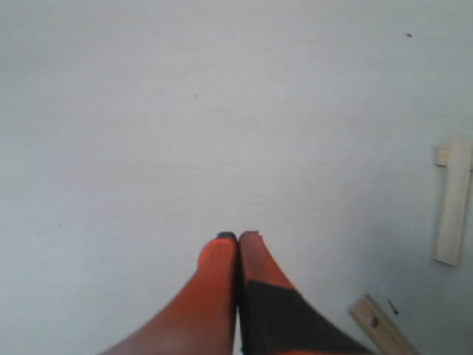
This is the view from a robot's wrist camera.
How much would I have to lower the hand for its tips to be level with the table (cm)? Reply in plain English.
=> The tips are 17.4 centimeters up.
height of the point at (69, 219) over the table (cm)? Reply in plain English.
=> It's 0.0 centimeters up.
